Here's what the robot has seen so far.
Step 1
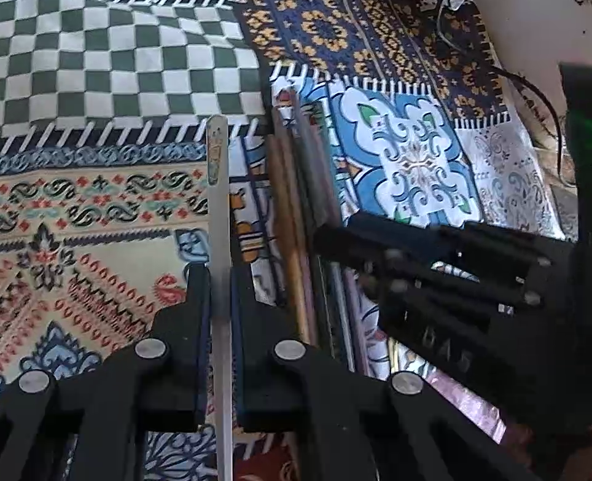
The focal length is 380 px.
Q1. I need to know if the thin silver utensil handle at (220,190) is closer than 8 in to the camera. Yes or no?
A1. yes

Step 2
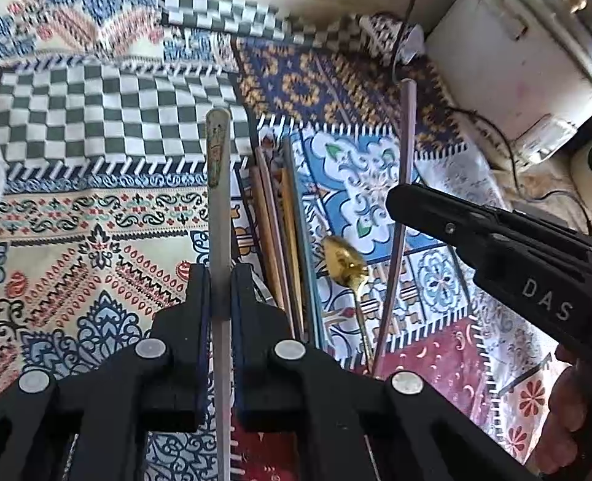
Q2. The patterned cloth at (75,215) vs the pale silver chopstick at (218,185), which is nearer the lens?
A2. pale silver chopstick

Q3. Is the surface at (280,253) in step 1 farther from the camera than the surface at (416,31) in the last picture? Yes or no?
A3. no

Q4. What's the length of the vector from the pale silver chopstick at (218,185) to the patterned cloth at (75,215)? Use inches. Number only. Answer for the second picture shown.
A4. 6.2

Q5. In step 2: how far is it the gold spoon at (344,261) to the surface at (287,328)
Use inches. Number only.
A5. 7.6

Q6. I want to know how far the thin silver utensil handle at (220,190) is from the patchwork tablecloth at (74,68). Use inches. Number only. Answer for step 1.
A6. 5.1

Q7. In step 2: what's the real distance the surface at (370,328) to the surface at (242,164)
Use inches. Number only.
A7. 6.3

